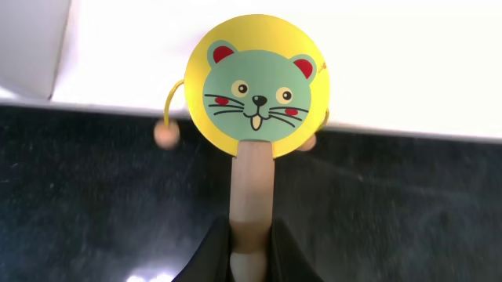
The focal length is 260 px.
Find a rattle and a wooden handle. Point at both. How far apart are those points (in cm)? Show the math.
Rattle: pixel (255, 81), depth ≈ 9.4 cm
Wooden handle: pixel (252, 186), depth ≈ 9.3 cm
Difference across the image ≈ 3.8 cm
Depth difference = 9.4 - 9.3 = 0.1 cm
Distance = √(difference across the image² + depth difference²) = √(3.8² + 0.1²) = 3.8 cm
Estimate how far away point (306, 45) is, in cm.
9.7
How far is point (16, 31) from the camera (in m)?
0.108
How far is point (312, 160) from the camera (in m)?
0.249
